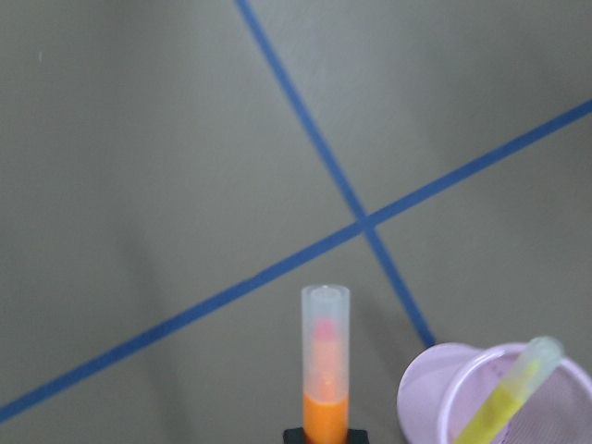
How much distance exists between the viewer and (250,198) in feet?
1.112

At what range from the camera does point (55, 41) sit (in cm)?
36.4

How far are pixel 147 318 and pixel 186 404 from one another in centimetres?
6.8

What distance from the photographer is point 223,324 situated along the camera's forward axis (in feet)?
1.042

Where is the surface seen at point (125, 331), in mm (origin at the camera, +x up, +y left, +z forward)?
(-79, 125, 315)

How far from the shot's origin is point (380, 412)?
30.6cm

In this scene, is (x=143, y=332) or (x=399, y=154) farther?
(x=399, y=154)

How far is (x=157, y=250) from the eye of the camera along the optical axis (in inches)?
12.93

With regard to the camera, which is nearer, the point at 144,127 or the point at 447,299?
the point at 447,299

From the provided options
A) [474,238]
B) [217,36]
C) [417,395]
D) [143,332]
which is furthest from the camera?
[217,36]

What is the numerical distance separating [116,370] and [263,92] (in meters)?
0.243

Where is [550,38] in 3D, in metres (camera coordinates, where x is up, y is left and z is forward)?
(0.163, -0.224, 0.375)

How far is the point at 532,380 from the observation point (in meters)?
0.199

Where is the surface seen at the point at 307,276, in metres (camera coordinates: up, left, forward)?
(-0.040, -0.009, 0.326)

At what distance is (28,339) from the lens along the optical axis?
0.312 meters

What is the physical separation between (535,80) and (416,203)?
154mm

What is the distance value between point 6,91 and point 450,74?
0.371 m

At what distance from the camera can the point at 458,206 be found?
0.341m

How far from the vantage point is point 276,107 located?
356 millimetres

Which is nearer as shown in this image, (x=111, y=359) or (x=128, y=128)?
(x=111, y=359)

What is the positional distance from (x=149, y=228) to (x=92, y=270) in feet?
0.169

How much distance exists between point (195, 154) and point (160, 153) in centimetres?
2.8

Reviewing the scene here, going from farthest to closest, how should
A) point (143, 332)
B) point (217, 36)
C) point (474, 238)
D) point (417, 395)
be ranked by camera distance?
point (217, 36)
point (474, 238)
point (143, 332)
point (417, 395)
